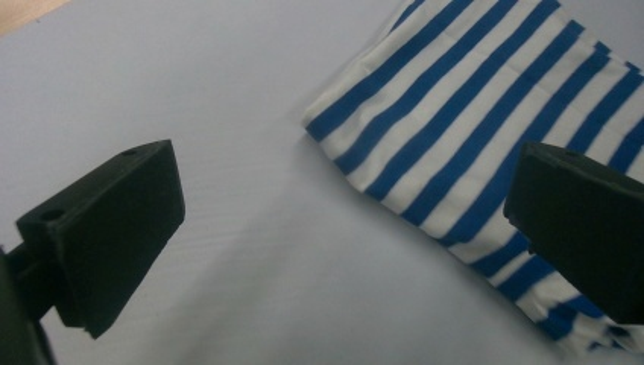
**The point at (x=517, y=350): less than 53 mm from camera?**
Nope.

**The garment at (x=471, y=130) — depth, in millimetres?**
The garment at (x=471, y=130) sits about 155 mm away.

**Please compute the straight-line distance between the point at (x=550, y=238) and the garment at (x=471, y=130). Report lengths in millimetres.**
The distance is about 90 mm.

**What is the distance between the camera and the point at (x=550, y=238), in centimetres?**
Roughly 7.5 cm from the viewpoint.

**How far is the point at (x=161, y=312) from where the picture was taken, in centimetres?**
The depth is 12.8 cm.

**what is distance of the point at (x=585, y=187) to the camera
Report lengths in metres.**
It's about 0.066 m away.

